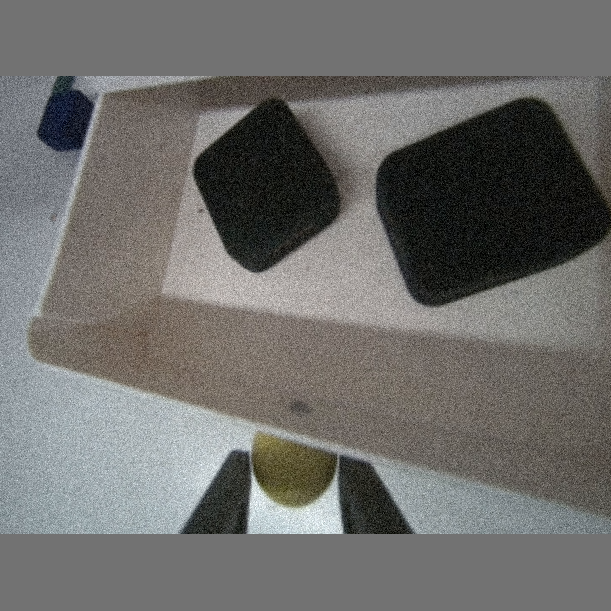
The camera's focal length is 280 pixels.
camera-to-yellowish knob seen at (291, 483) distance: 3.2 inches
